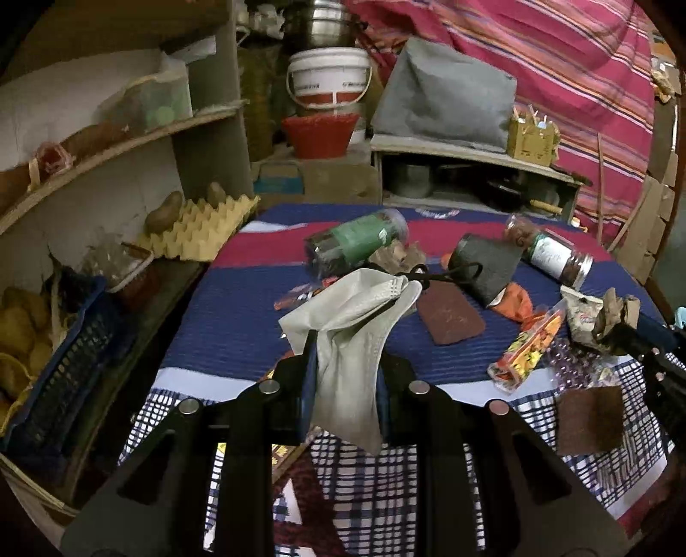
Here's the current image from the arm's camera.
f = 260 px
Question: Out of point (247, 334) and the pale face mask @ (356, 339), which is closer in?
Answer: The pale face mask @ (356, 339)

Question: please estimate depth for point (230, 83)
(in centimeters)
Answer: Approx. 51.1cm

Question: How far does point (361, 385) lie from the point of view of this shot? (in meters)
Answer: Approx. 0.089m

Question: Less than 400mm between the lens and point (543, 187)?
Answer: No

